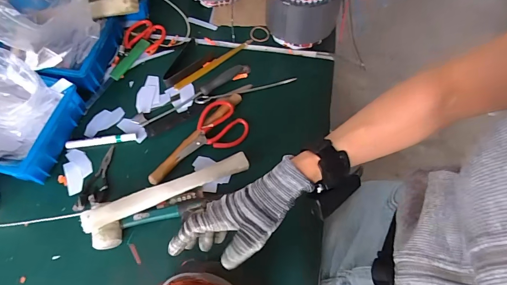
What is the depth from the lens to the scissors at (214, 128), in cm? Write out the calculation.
Opposite edges: (170, 156), (248, 133)
Actual size across the view ≈ 16.1 cm
Size in the image = √((248 − 170)² + (156 − 133)²) = 81 px
Focal length ≈ 340 px
Depth = focal length × actual size / size in the image = 340 × 16.1 / 81 = 67.6 cm
